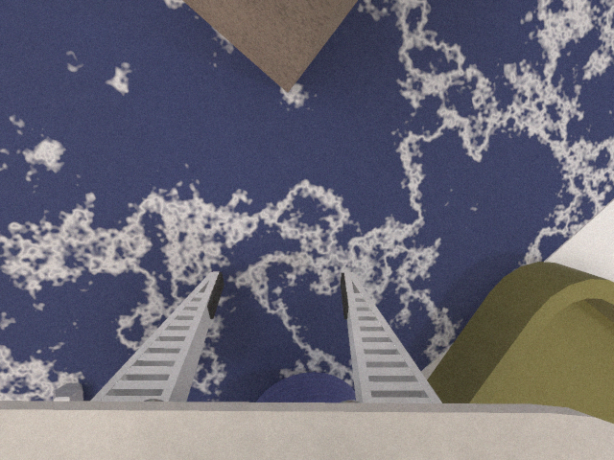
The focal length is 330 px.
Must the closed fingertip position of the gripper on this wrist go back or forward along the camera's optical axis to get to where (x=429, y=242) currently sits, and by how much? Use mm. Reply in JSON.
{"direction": "forward", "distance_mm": 19}

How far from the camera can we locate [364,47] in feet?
0.38

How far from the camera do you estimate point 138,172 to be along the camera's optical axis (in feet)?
0.36

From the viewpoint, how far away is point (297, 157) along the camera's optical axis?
119mm

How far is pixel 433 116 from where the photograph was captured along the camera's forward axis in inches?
4.93

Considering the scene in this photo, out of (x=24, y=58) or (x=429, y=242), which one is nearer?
(x=24, y=58)

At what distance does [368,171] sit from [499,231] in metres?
0.07

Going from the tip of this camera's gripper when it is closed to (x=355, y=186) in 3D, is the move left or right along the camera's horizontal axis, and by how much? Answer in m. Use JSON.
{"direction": "right", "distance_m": 0.028}

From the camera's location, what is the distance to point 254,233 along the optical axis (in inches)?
4.80

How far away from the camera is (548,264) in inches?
5.56

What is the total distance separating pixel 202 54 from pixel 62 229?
0.07m

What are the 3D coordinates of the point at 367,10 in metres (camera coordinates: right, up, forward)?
(0.021, 0.077, 0.113)

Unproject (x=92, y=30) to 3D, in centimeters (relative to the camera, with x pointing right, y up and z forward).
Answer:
(-6.6, 6.2, 10.1)

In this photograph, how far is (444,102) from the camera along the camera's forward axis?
0.409 ft

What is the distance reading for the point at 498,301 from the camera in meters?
0.14

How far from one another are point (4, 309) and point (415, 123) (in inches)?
6.34

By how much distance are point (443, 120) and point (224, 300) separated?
109 mm

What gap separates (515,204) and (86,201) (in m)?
0.17

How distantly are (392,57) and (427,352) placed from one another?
123mm

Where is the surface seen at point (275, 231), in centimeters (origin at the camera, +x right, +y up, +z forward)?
(-1.2, -0.1, 12.3)

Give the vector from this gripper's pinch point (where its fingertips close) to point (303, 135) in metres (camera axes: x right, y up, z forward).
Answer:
(0.008, 0.051, 0.002)

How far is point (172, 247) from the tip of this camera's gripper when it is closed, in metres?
0.04

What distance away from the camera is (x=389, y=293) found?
13.7 centimetres
